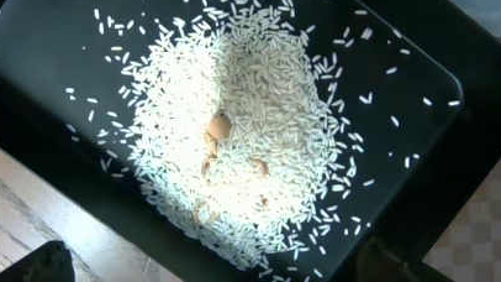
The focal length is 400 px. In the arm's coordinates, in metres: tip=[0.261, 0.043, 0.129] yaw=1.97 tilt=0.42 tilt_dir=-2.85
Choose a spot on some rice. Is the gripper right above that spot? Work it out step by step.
Rice: at (235, 145)
Going straight down, the gripper lands at: (199, 169)
Offset right in the image ≈ 0.019 m
Offset up in the image ≈ 0.015 m
Image right, in the arm's axes = (cos(yaw), sin(yaw)) = (cos(1.97), sin(1.97)) = (-0.389, 0.921)
Image up, in the arm's axes = (-sin(yaw), cos(yaw)) = (-0.921, -0.389)
Move = offset right · image right + offset up · image up = 0.019 · (-0.389, 0.921) + 0.015 · (-0.921, -0.389) = (-0.021, 0.012) m
Goal = tip + move = (0.261, 0.043) + (-0.021, 0.012) = (0.240, 0.055) m
Length of the move = √((-0.021)² + 0.012²) = 0.024 m
Lined up (within 0.02 m)? 0.024 ≥ 0.02, so no
